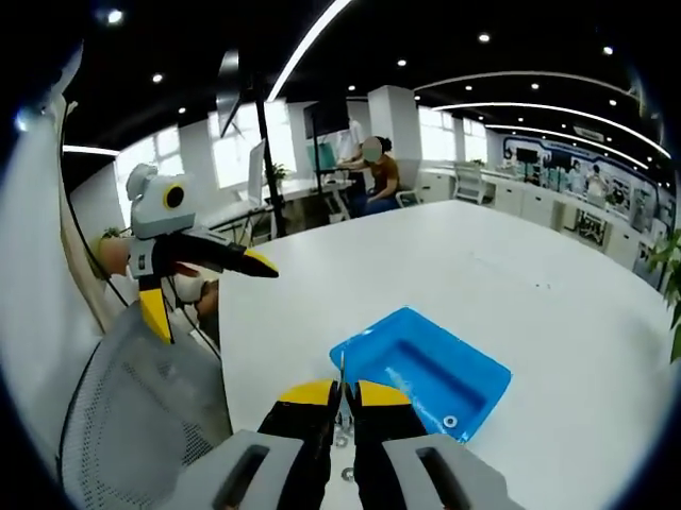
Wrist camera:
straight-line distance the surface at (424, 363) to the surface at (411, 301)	141 mm
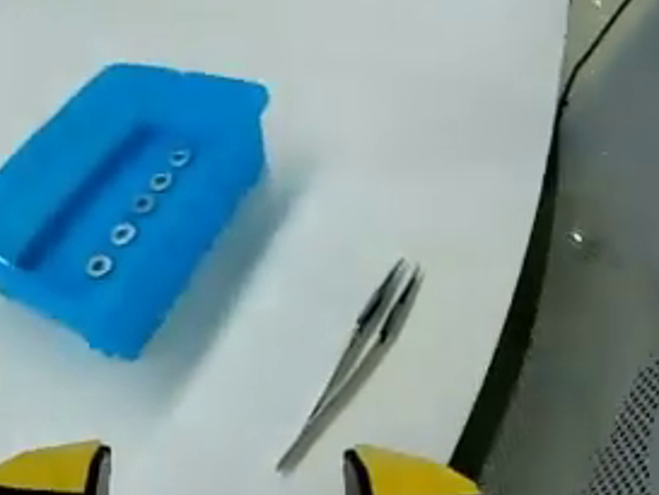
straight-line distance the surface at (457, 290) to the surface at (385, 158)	102 mm
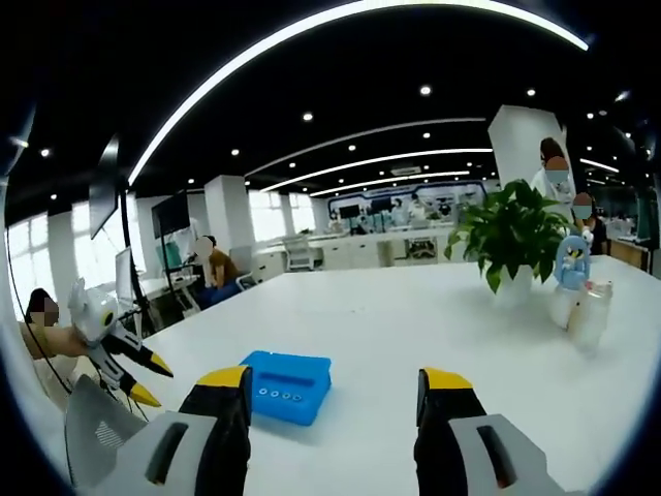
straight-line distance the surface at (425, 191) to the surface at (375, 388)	5485 mm
